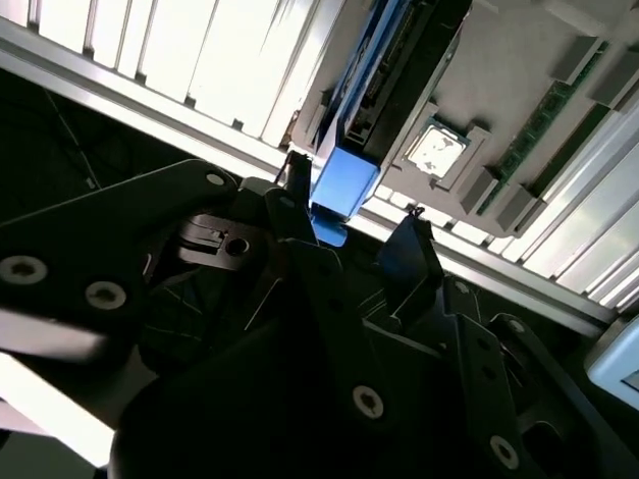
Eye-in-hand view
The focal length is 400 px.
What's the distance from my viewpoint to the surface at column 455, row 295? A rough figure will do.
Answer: 12 centimetres
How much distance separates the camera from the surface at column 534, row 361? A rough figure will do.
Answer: 11 centimetres
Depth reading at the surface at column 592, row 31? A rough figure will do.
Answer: 15 centimetres
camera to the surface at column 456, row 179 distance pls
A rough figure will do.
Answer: 31 centimetres
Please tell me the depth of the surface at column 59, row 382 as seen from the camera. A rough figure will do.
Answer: 6 centimetres
